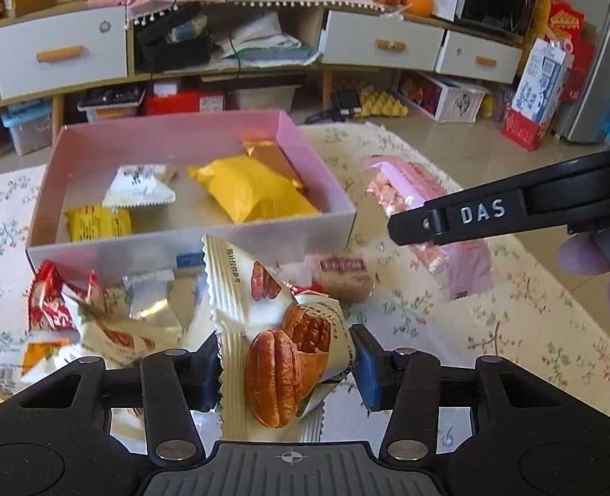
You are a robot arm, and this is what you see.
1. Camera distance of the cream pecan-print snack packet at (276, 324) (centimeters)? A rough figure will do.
11 cm.
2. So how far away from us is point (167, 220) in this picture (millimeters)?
333 mm.
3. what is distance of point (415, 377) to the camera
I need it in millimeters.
88 mm.
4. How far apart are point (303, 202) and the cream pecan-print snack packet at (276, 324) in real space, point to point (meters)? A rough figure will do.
0.22 m.
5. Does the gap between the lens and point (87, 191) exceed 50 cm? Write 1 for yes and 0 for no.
0
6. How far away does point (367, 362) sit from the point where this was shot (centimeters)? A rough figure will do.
11 cm.
